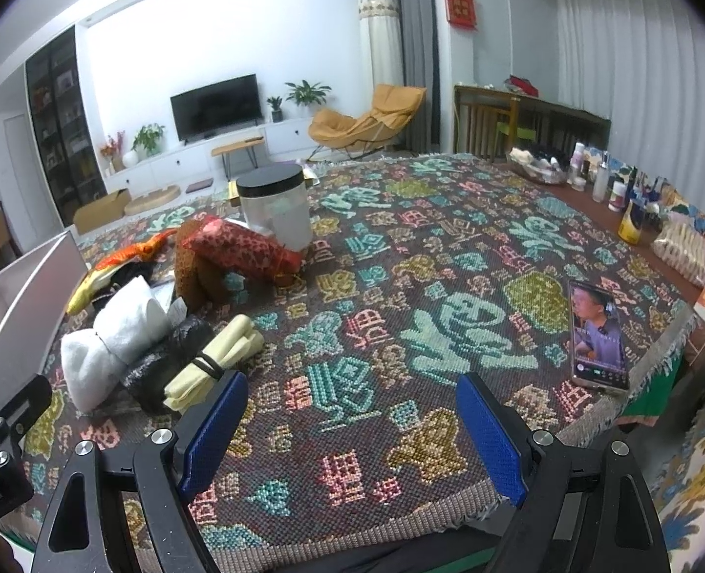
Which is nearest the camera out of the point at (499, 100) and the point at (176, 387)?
The point at (176, 387).
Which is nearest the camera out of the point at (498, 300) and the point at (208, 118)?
The point at (498, 300).
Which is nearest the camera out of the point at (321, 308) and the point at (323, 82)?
The point at (321, 308).
